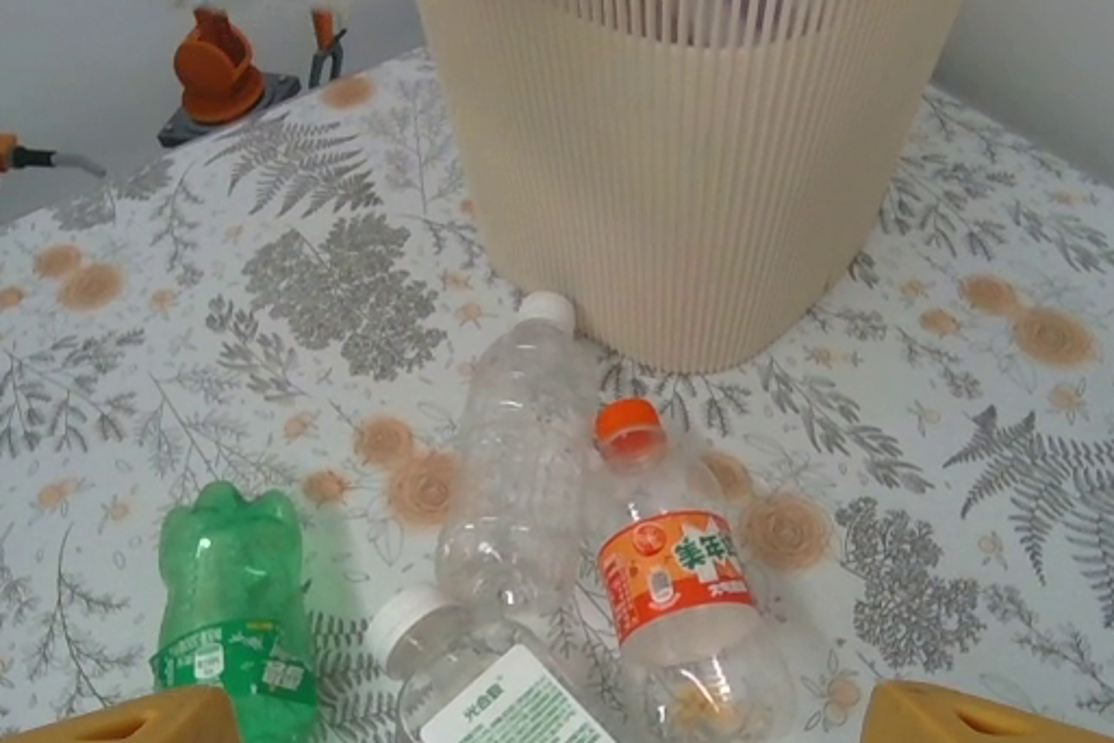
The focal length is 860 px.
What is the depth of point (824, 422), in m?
0.44
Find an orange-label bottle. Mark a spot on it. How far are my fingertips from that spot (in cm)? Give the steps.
Where the fingertips would meet: pixel (550, 727), depth ≈ 9.4 cm
Orange-label bottle: pixel (669, 563), depth ≈ 33.4 cm
Forward = object depth − fingertip depth = 33.4 − 9.4 = 24.0 cm
Right of the fingertips ≈ 4.8 cm
Down from the fingertips ≈ 2.4 cm
Distance = √(forward² + right² + down²) = √(24.0² + 4.8² + 2.4²) = 24.6 cm
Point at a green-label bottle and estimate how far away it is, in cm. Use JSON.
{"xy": [235, 635], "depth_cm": 33.0}
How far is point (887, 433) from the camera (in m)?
0.43
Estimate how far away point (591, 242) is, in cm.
41.0
